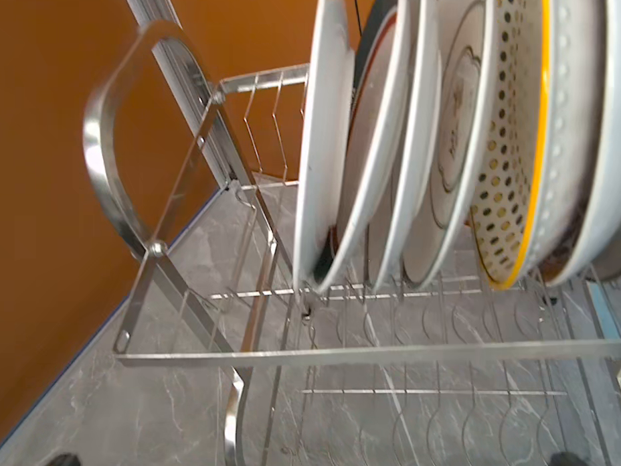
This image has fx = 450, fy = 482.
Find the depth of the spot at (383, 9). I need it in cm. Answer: 27.3
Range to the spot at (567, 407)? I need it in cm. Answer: 47.3
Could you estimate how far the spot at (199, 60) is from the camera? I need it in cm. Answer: 36.8
